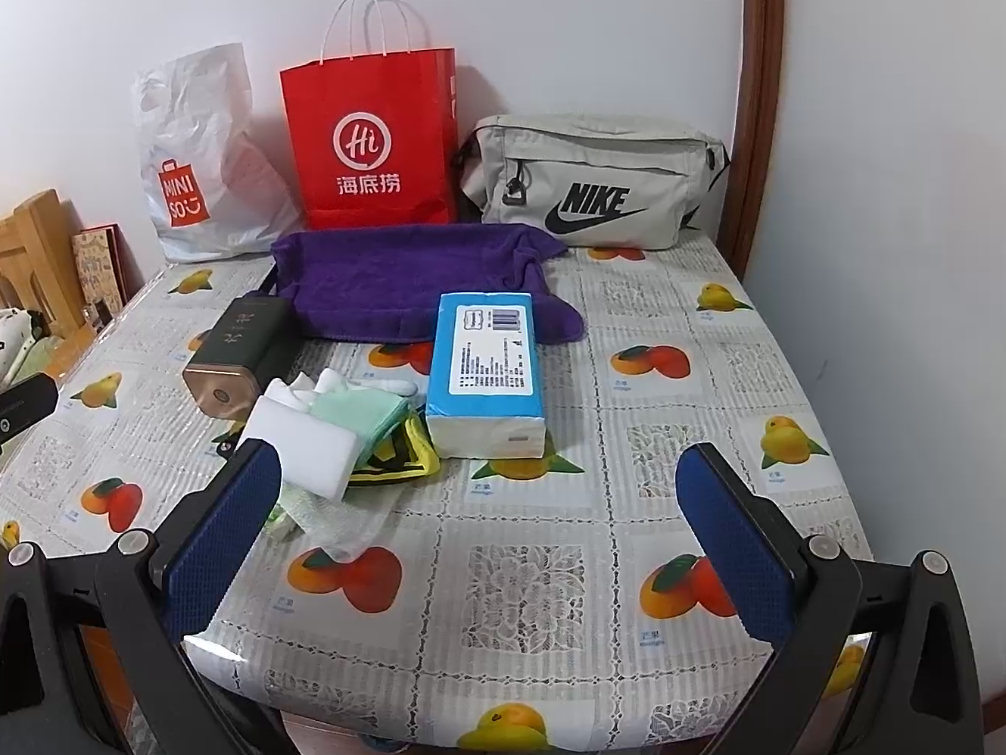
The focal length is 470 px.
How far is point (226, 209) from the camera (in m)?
0.59
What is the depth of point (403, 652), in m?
0.23
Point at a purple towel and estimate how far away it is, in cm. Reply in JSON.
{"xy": [353, 285], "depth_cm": 57.9}
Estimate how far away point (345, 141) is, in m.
0.60
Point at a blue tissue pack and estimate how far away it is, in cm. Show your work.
Position in the image: (484, 384)
Opposite edges: (430, 375), (538, 375)
Size in pixels = 538 - 430 = 108 px
Physical size ≈ 8.6 cm
Distance from the camera = focal length · physical size / size in pixels = 470 · 8.6 / 108 = 37.4 cm
